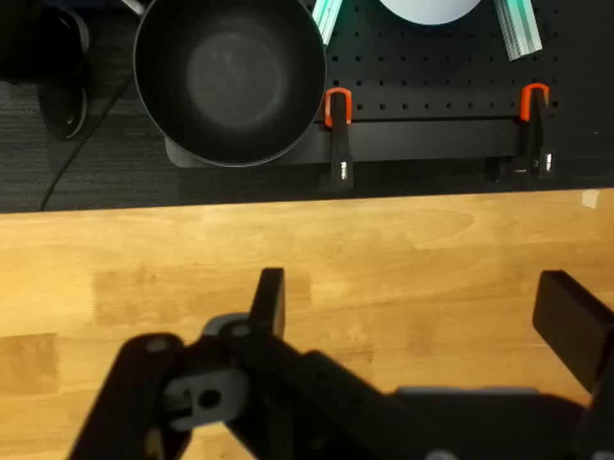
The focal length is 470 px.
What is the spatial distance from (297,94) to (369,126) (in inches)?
3.61

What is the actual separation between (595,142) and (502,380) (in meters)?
0.345

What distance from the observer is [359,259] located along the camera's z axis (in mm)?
629

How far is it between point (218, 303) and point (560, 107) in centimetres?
48.9

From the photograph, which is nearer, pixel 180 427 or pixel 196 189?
pixel 180 427

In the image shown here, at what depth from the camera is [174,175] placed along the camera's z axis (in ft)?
4.703

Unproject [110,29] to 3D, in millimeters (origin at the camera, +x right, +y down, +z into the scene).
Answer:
(-563, -577, 1368)

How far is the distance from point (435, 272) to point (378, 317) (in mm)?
100

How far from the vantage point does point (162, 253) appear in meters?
0.600

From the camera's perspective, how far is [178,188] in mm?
1436

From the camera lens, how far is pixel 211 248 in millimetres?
606

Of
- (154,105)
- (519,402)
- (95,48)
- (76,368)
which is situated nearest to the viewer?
(519,402)

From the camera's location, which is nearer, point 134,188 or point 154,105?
point 154,105

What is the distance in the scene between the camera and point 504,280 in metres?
0.654

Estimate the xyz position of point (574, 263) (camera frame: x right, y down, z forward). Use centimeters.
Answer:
(38.3, 4.8, 66.4)

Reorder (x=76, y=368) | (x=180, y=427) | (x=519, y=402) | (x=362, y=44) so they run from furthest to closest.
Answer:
(x=76, y=368), (x=362, y=44), (x=180, y=427), (x=519, y=402)

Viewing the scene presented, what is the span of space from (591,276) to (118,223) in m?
0.656

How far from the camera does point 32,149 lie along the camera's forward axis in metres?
1.383

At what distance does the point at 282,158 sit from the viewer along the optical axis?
523 mm

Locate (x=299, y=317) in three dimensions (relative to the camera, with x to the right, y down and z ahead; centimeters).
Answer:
(-1.0, 11.6, 62.3)

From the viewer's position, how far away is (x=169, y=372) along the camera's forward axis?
101mm

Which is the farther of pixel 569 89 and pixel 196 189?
pixel 196 189

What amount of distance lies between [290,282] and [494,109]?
0.329 m
